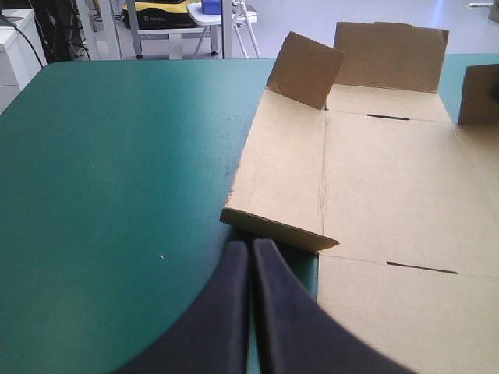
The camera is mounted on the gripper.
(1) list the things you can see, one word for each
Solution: cardboard, table, gripper
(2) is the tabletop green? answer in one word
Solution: yes
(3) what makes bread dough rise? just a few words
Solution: gas released by yeast
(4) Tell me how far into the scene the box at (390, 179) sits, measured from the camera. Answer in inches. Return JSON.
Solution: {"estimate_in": 17.8}
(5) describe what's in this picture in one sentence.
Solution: an unfolded piece of brown cardboard lies on a green table, with a dark gripper part at the bottom and some furniture in the background.
